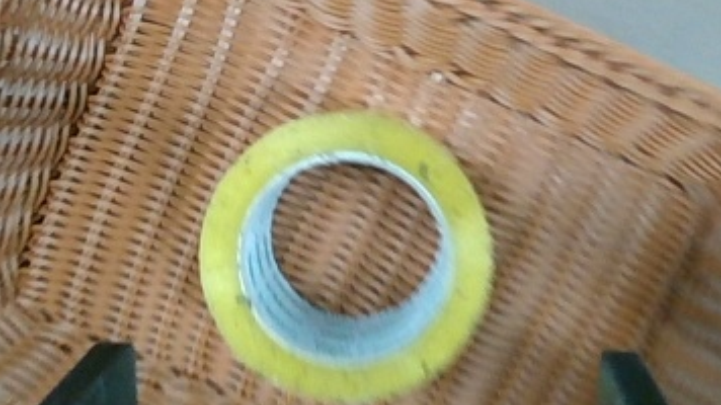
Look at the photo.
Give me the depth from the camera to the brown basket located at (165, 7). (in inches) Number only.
13.7
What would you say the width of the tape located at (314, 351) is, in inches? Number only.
4.4
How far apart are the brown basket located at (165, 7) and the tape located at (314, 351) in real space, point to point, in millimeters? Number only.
163
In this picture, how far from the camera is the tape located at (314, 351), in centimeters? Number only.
31.1
